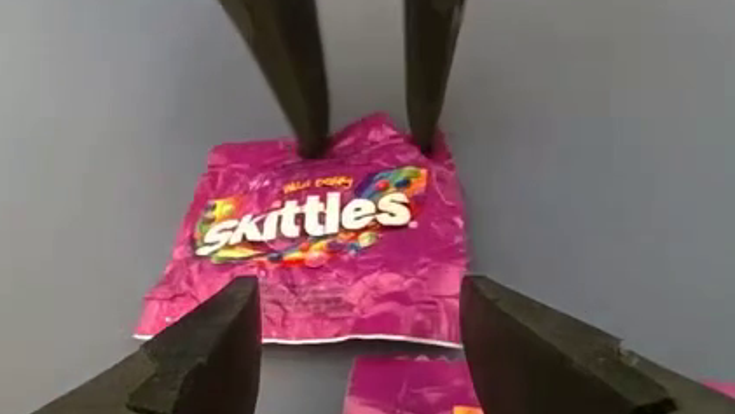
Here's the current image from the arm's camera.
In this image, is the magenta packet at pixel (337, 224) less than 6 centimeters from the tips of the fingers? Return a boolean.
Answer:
true
